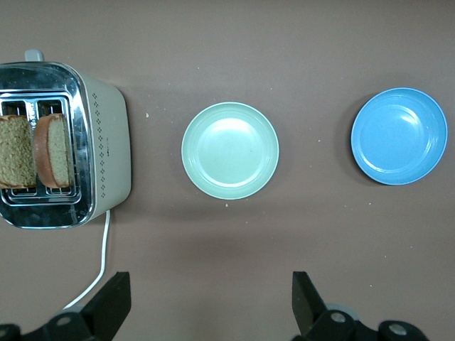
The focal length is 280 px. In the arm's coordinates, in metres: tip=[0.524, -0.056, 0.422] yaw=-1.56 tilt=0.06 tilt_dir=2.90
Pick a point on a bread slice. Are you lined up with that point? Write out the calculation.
Bread slice: pixel (18, 173)
Going straight down, the gripper lands at: (228, 173)
Error right in the image: about -0.304 m
Error up in the image: about 0.032 m
Image right, in the arm's axes = (cos(yaw), sin(yaw)) = (cos(-1.56), sin(-1.56)) = (0.011, -1.000)
Image up, in the arm's axes = (-sin(yaw), cos(yaw)) = (1.000, 0.011)
Move = error right * image right + error up * image up = -0.304 * (0.011, -1.000) + 0.032 * (1.000, 0.011) = (0.029, 0.304) m
Goal = tip + move = (0.524, -0.056) + (0.029, 0.304) = (0.553, 0.248) m
Distance to move = sqrt(0.029^2 + 0.304^2) = 0.305 m
Lined up (within 0.02 m)? 0.305 >= 0.02, so no
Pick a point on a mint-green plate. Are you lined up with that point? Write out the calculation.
Mint-green plate: pixel (229, 143)
Going straight down, the gripper lands at: (228, 173)
Error right in the image: about 0.005 m
Error up in the image: about 0.062 m
Image right, in the arm's axes = (cos(yaw), sin(yaw)) = (cos(-1.56), sin(-1.56)) = (0.011, -1.000)
Image up, in the arm's axes = (-sin(yaw), cos(yaw)) = (1.000, 0.011)
Move = error right * image right + error up * image up = 0.005 * (0.011, -1.000) + 0.062 * (1.000, 0.011) = (0.062, -0.004) m
Goal = tip + move = (0.524, -0.056) + (0.062, -0.004) = (0.586, -0.060) m
Distance to move = sqrt(0.062^2 + (-0.004)^2) = 0.062 m
Lined up (within 0.02 m)? 0.062 >= 0.02, so no
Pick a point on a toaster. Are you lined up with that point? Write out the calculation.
Toaster: pixel (38, 88)
Going straight down, the gripper lands at: (228, 173)
Error right in the image: about -0.263 m
Error up in the image: about 0.154 m
Image right, in the arm's axes = (cos(yaw), sin(yaw)) = (cos(-1.56), sin(-1.56)) = (0.011, -1.000)
Image up, in the arm's axes = (-sin(yaw), cos(yaw)) = (1.000, 0.011)
Move = error right * image right + error up * image up = -0.263 * (0.011, -1.000) + 0.154 * (1.000, 0.011) = (0.151, 0.265) m
Goal = tip + move = (0.524, -0.056) + (0.151, 0.265) = (0.675, 0.209) m
Distance to move = sqrt(0.151^2 + 0.265^2) = 0.305 m
Lined up (within 0.02 m)? 0.305 >= 0.02, so no
